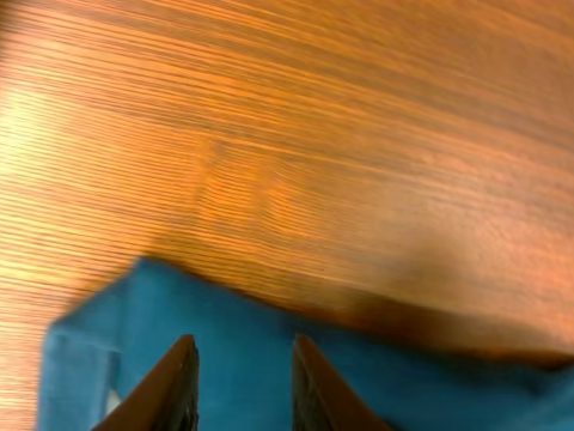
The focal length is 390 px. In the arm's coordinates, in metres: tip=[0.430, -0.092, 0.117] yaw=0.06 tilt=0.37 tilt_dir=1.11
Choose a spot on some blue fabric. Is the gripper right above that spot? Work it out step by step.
Blue fabric: at (429, 390)
Going straight down, the gripper lands at: (204, 245)
Error right in the picture ≈ 0.126 m
Error up in the picture ≈ -0.084 m
Picture right, in the arm's axes = (cos(yaw), sin(yaw)) = (cos(0.06), sin(0.06)) = (0.998, 0.060)
Picture up, in the arm's axes = (-sin(yaw), cos(yaw)) = (-0.060, 0.998)
Move = error right × picture right + error up × picture up = 0.126 × (0.998, 0.060) + (-0.084) × (-0.060, 0.998) = (0.131, -0.076) m
New position = tip + move = (0.430, -0.092) + (0.131, -0.076) = (0.561, -0.168) m
Distance to move = √(0.131² + (-0.076)²) = 0.151 m
Lined up (within 0.02 m)? 0.151 ≥ 0.02, so no
